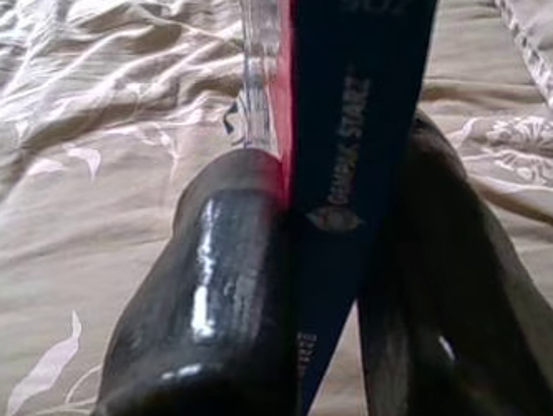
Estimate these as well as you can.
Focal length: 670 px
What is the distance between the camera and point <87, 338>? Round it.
40cm
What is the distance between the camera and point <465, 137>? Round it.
44cm
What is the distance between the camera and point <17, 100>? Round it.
55cm
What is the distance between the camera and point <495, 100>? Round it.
46cm
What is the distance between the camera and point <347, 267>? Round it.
8cm
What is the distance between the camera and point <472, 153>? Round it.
43cm
